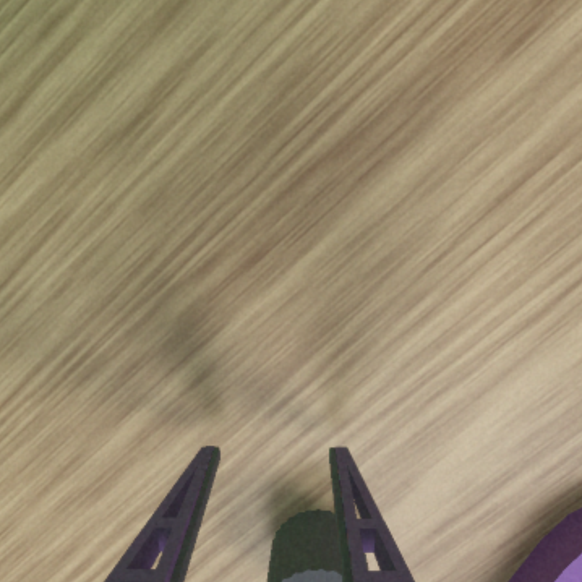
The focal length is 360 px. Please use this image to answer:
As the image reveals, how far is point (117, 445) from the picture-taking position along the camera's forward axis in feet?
0.39

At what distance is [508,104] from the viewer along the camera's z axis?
11.0 cm

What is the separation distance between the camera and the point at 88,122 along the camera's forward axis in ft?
0.38

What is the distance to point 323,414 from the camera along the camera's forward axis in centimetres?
11.5

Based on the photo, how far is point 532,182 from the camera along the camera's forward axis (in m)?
0.11

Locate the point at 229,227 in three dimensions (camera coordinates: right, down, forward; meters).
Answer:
(-0.019, -0.018, 0.115)

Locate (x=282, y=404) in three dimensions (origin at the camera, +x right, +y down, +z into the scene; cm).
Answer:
(-0.3, 3.9, 11.5)

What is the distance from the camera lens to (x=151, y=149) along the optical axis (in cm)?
11.6

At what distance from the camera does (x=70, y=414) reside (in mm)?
119

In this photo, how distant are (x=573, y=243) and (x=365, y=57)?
82 millimetres

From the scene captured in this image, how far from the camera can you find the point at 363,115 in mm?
112

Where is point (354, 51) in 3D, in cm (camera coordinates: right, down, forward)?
(1.8, -6.6, 11.2)

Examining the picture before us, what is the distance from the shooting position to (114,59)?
0.379ft
